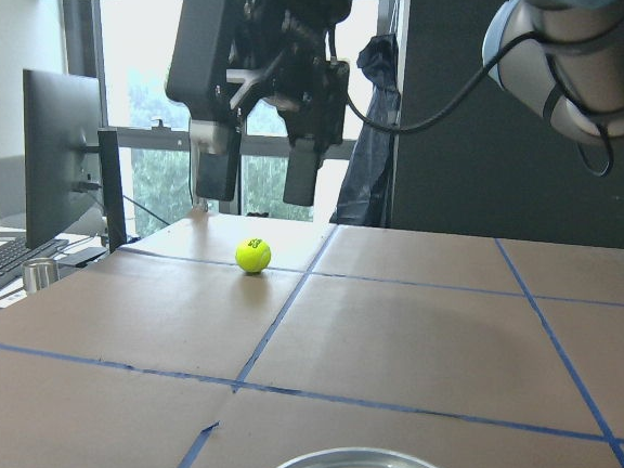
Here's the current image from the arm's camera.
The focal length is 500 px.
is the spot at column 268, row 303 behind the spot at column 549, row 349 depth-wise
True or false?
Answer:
true
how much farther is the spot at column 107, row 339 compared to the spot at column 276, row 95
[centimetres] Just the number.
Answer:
29.8
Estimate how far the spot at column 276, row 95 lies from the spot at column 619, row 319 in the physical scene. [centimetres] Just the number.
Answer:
71.6
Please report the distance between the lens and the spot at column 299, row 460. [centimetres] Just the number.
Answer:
45.7
